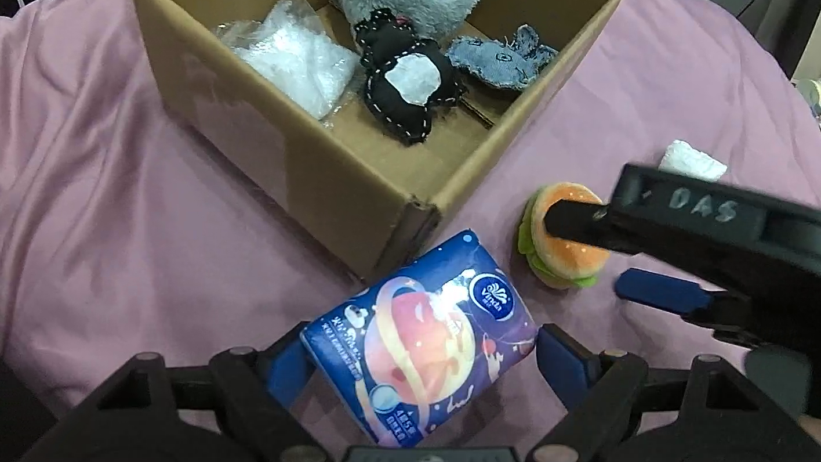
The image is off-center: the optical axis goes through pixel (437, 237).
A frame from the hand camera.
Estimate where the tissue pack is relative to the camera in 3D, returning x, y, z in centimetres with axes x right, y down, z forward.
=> (-0.6, 3.6, 12.3)
